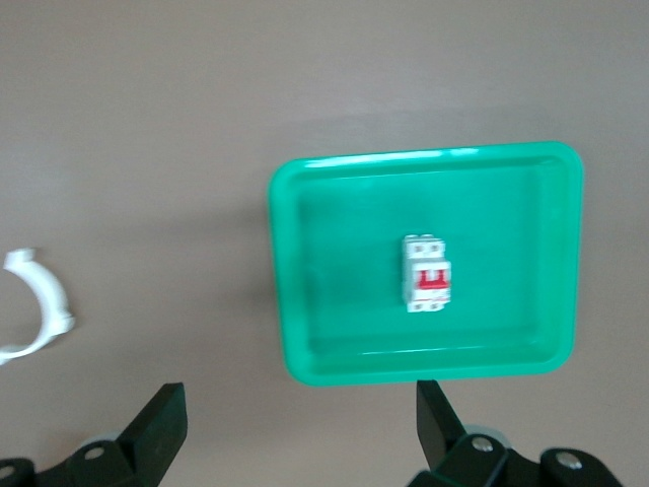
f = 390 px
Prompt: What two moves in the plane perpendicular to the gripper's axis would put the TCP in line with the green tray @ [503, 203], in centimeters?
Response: Shift 21 cm right and 7 cm up.

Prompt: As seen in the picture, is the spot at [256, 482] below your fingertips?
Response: Yes.

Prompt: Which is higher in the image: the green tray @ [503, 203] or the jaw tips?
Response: The green tray @ [503, 203] is higher in the image.

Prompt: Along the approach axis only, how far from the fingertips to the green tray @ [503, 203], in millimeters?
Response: About 286 mm.

